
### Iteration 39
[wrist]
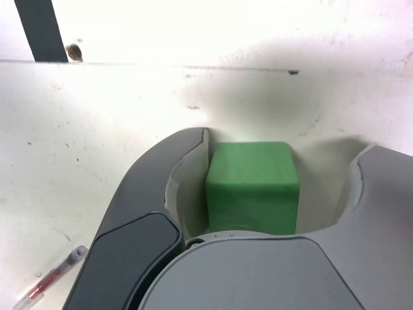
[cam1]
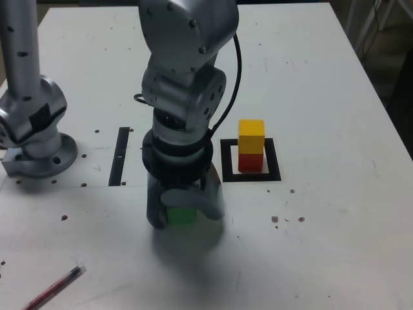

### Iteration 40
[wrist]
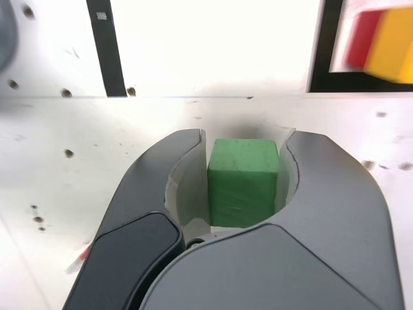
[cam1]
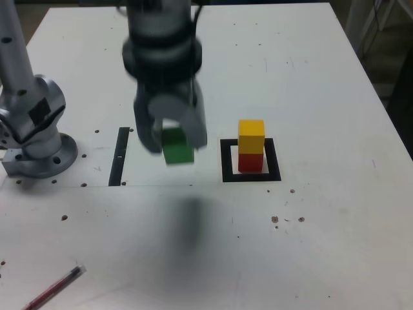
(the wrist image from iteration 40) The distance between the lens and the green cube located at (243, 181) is 0.12 metres.
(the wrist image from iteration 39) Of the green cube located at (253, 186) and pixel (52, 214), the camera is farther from pixel (52, 214).
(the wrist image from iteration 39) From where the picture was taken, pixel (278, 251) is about 0.06 metres away.
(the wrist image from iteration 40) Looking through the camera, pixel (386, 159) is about 0.26 metres away.
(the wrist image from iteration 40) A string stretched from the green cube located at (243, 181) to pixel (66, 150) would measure 0.23 metres.
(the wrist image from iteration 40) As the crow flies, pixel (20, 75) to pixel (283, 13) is 0.24 metres.
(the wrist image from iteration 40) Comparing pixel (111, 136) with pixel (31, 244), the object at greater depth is pixel (31, 244).
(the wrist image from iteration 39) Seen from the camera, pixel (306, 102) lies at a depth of 0.12 metres.
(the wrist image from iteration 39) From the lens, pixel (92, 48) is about 0.13 metres away.
